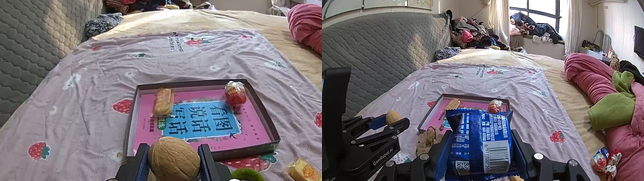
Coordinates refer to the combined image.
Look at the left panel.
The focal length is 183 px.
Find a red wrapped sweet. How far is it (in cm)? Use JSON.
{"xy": [236, 92], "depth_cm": 41.1}
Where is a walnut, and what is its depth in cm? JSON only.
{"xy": [174, 162], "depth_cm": 9.7}
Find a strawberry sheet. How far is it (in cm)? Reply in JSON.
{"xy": [89, 106], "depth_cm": 46.7}
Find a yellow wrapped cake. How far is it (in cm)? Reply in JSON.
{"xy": [307, 177], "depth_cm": 23.7}
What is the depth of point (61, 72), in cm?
60.7
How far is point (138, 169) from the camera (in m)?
0.09
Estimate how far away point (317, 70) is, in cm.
58.8
